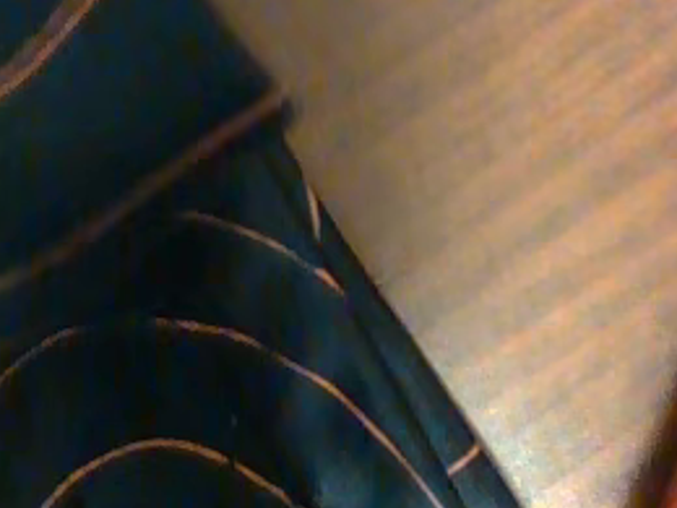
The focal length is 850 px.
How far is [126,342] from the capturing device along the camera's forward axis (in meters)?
0.088

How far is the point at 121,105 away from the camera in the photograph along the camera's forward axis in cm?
8.3

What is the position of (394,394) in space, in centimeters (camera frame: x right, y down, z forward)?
(0.6, 1.5, 9.4)

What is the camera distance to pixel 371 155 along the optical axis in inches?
3.55

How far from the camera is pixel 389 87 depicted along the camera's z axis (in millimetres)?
89

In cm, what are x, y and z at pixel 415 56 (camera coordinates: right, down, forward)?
(0.7, -2.0, 8.9)

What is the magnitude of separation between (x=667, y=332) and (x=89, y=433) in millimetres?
65

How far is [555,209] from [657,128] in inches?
0.52

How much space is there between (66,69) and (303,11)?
0.024 metres

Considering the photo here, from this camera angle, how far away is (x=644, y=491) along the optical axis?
0.105 metres

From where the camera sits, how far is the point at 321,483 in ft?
0.306

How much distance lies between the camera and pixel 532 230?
0.096 m

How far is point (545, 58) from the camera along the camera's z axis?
0.092 m

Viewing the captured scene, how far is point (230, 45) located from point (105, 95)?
0.013 m

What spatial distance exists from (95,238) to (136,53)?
19 mm

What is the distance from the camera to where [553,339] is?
0.324ft

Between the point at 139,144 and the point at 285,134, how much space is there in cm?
1.5

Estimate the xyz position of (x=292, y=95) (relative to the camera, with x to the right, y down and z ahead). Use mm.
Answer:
(-5, -16, 87)
